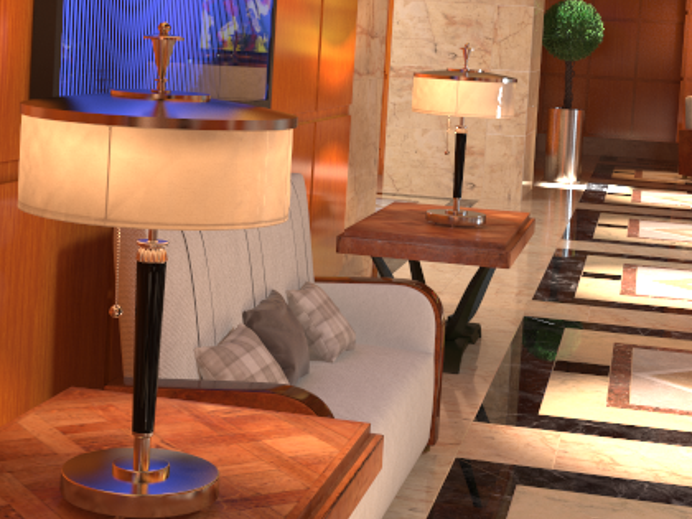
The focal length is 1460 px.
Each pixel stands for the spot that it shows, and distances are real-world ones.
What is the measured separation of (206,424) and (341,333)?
1618 mm

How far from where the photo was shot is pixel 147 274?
2.42 meters

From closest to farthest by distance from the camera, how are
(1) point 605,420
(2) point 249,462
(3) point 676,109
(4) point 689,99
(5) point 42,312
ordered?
(2) point 249,462, (5) point 42,312, (1) point 605,420, (4) point 689,99, (3) point 676,109

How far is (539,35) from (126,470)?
40.3 ft

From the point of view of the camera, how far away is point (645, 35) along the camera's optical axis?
781 inches

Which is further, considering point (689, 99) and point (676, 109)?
point (676, 109)

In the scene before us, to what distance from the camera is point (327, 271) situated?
6741 mm

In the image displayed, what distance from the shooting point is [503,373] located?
21.0 ft

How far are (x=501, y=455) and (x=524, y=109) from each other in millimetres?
8632

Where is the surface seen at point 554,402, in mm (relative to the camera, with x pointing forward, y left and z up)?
(5947, -829, -566)

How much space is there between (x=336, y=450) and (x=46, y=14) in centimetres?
119

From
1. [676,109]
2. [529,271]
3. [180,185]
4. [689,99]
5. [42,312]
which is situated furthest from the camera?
[676,109]

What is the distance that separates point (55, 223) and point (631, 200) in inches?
445

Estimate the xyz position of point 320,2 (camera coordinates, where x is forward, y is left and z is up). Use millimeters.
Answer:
(6110, 107, 1086)

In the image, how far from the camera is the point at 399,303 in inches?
196

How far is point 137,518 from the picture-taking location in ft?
7.93

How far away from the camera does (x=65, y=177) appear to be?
2.23m

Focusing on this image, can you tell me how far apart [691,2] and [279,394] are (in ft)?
49.9

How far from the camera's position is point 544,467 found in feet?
16.5

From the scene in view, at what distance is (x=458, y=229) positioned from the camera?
6371 millimetres

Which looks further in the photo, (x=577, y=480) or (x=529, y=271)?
(x=529, y=271)

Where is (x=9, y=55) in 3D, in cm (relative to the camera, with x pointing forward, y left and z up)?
(315, 74, 45)

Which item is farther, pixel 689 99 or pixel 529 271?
pixel 689 99
